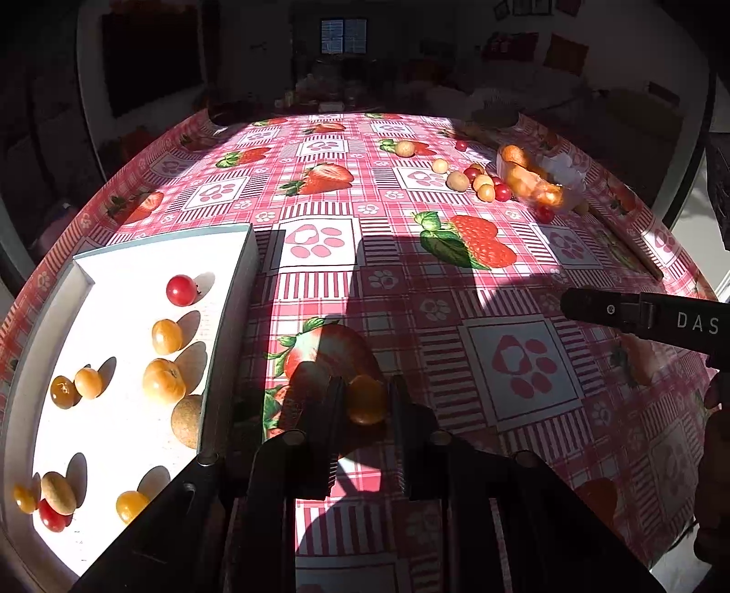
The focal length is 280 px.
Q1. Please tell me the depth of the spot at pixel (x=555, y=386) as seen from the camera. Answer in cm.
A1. approx. 13.9 centimeters

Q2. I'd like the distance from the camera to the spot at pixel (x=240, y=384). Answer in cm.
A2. approx. 13.6 centimeters

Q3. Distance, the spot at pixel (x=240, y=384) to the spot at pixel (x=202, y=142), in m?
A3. approx. 0.530 meters

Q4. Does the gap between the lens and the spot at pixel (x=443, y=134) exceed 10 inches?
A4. yes

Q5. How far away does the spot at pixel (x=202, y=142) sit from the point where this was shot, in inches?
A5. approx. 16.2 inches

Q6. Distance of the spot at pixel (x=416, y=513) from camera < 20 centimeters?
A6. yes

